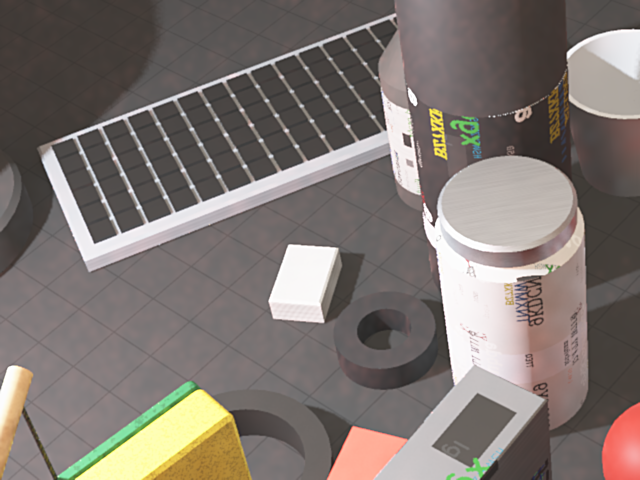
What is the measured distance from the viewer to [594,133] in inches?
33.81

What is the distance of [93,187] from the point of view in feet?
3.135

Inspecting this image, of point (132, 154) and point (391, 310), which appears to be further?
point (132, 154)

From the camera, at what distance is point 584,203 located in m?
0.899

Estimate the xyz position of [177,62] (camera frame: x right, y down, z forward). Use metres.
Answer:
(-0.108, -0.134, 1.071)

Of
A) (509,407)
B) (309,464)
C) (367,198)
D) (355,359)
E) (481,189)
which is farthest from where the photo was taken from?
(367,198)

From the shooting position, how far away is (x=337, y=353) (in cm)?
82.4

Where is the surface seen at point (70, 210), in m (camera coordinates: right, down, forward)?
(-0.167, -0.020, 0.947)

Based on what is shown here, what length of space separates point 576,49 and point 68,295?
0.359 m

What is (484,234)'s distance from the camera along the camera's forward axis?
68.3 cm

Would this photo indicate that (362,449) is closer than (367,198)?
Yes

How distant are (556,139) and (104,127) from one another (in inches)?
14.44

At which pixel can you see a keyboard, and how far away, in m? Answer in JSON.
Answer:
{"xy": [223, 146], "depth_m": 0.966}

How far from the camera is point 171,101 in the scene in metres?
1.010

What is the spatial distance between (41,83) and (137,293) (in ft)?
0.829

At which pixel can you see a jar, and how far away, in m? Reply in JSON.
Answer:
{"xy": [516, 278], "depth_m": 0.685}

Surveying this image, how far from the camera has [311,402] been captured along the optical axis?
817 millimetres

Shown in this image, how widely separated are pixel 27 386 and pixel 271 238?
1.322 ft

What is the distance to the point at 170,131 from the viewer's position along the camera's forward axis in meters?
0.986
